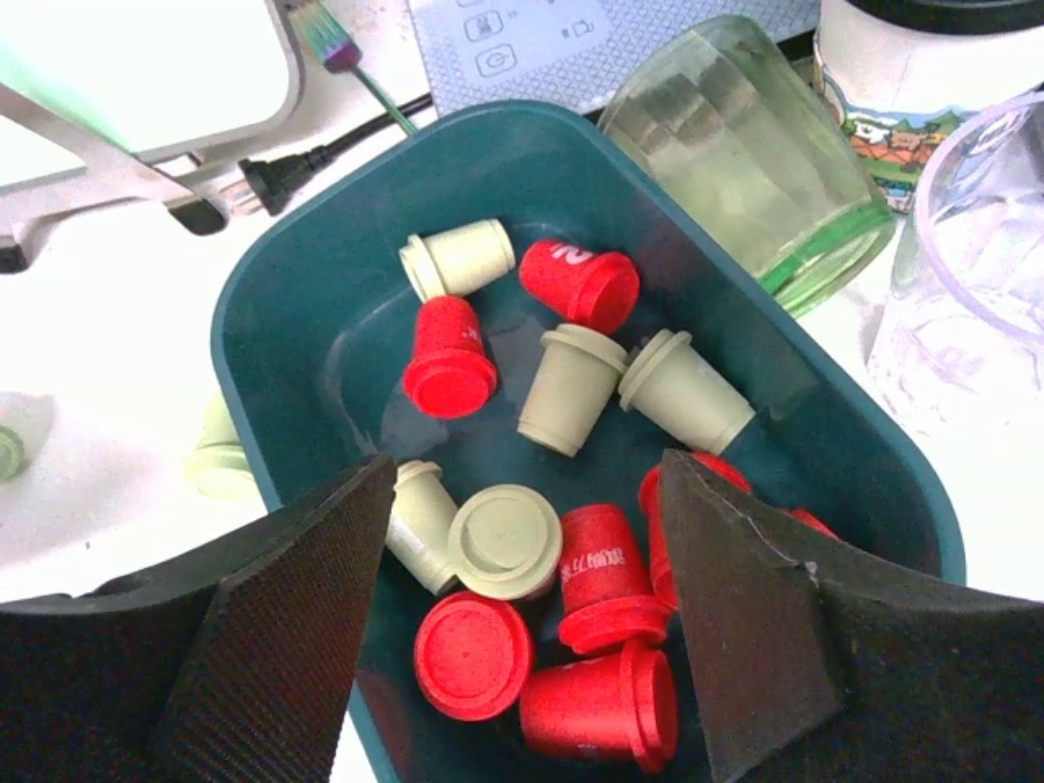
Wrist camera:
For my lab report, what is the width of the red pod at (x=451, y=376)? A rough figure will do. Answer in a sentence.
I'd put it at 29 mm.
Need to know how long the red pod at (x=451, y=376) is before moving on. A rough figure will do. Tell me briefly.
Approximately 48 mm.
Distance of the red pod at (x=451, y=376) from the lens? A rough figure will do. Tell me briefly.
Looks like 248 mm.
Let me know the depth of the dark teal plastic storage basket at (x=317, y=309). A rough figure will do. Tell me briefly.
Around 280 mm.
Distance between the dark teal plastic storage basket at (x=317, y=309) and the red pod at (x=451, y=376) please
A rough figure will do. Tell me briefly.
Close to 76 mm.
